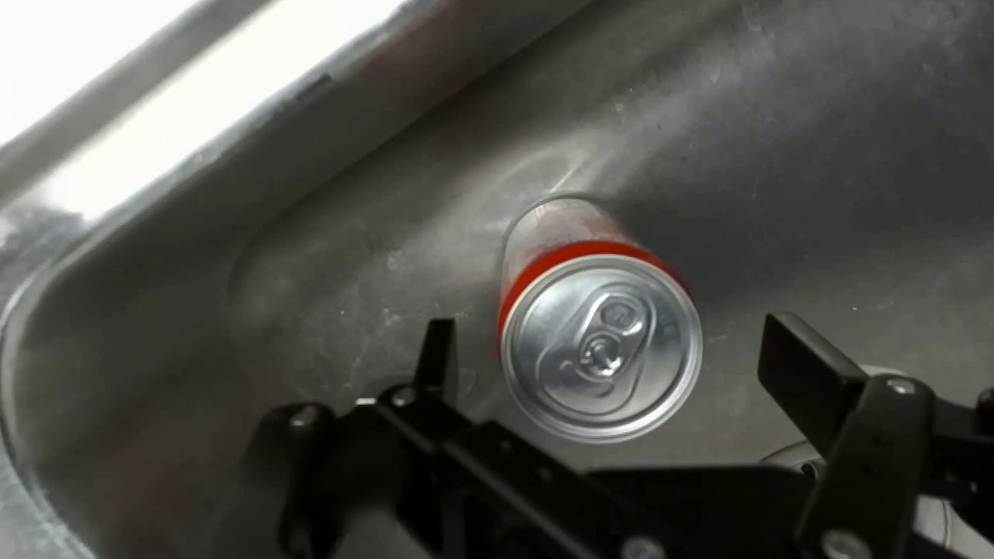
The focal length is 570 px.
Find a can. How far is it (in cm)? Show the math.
Pixel: (599, 327)
Edges: (499, 314), (700, 327)
Size in pixels = √((700 − 499)² + (327 − 314)²) = 201 px
Real size ≈ 5.7 cm
Depth = focal length × real size / size in pixels = 570 × 5.7 / 201 = 16.2 cm
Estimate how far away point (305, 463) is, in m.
0.096
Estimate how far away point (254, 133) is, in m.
0.122
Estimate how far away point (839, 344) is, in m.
0.266
